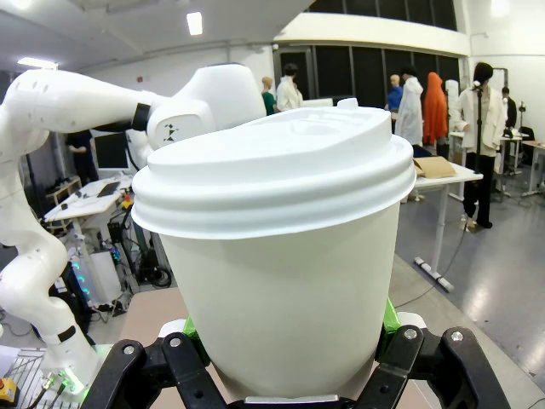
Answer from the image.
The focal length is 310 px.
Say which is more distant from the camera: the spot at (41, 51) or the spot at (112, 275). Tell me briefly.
It would be the spot at (41, 51).

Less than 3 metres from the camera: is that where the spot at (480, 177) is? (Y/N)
Y

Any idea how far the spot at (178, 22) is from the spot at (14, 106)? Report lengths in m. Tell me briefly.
Straight line: 4.00 metres.

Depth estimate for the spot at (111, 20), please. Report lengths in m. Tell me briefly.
The depth is 2.62 metres.

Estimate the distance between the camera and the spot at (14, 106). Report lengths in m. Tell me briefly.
The camera is 0.37 metres from the spot at (14, 106).

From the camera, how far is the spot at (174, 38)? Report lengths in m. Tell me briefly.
Roughly 4.44 metres.

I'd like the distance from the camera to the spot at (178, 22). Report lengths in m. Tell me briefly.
Somewhere near 3.49 metres.

